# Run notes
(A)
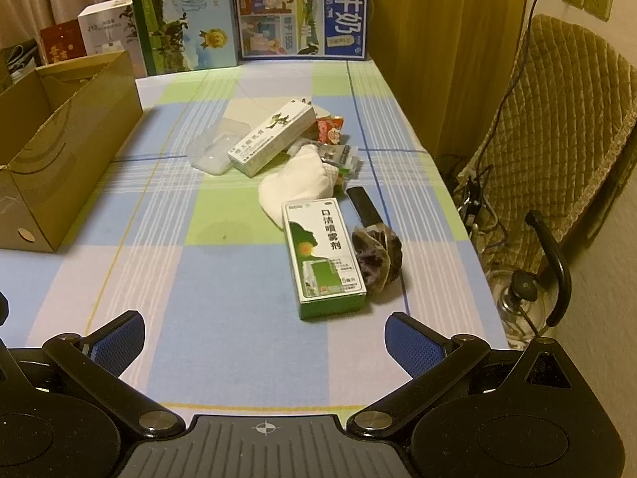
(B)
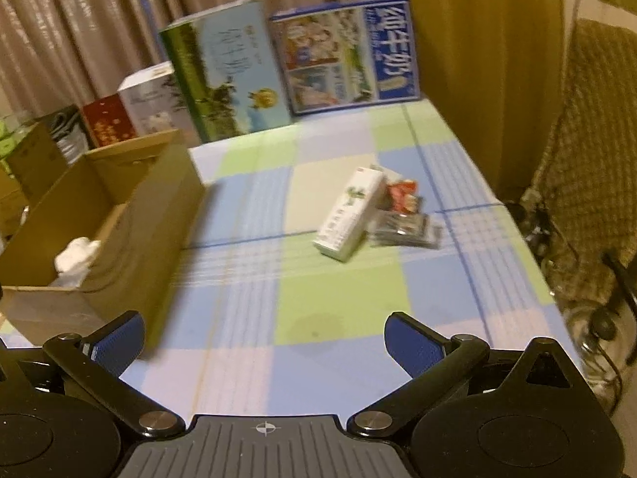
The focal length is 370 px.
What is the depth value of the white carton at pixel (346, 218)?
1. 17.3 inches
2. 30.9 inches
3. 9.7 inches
1.
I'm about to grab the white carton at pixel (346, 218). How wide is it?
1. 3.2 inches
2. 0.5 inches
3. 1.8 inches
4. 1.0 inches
3.
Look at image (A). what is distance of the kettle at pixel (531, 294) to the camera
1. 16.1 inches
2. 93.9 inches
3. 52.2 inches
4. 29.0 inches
1.
